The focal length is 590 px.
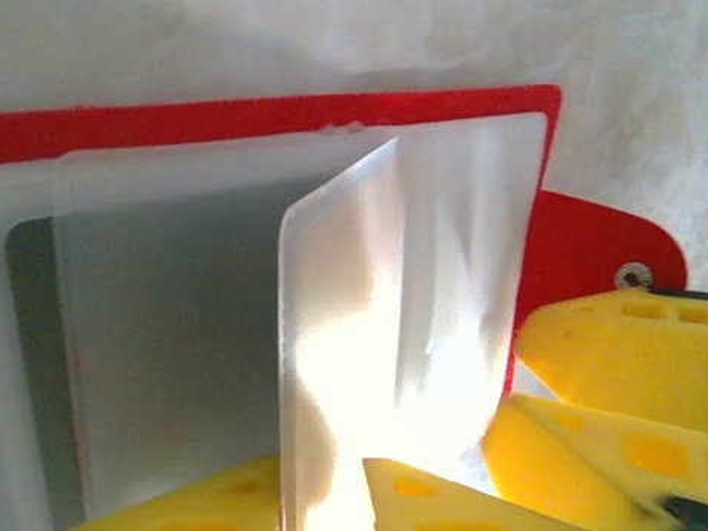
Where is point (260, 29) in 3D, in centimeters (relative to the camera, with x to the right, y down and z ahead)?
(-1.5, -3.8, 9.4)

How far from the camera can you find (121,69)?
0.261 ft

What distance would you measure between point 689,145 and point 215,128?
0.240 metres

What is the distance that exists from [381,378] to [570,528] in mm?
58

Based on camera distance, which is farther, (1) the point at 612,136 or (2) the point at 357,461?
(1) the point at 612,136

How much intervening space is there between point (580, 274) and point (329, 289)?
0.099 m

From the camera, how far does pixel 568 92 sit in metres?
0.172

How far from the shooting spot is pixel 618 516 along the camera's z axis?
0.095 metres

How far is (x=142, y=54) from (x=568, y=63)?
12.7 centimetres

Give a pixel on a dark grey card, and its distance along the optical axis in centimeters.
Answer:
(29, 355), 7.6 centimeters

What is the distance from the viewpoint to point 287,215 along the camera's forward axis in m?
0.089

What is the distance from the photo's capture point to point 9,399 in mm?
75

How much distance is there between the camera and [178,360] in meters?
0.093

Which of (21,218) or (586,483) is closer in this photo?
(21,218)

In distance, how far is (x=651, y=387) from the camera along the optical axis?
0.498ft

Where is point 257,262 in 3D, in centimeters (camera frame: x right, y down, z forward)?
(-1.6, 0.0, 9.7)

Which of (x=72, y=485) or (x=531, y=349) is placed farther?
(x=531, y=349)

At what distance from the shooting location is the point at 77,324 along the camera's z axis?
0.079 m
